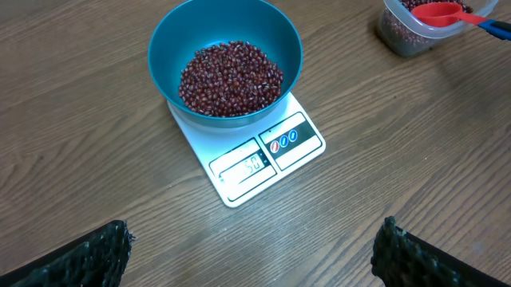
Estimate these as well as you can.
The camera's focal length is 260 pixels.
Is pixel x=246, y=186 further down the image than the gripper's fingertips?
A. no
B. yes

A

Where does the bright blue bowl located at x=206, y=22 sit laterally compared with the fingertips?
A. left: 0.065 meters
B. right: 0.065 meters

A

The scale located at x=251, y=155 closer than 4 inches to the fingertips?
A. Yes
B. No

B

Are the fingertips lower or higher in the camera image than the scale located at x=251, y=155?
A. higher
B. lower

B

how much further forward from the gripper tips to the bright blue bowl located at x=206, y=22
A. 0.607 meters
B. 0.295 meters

B

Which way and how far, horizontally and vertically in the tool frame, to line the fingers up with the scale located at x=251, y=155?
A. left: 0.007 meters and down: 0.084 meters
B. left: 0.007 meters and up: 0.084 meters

A

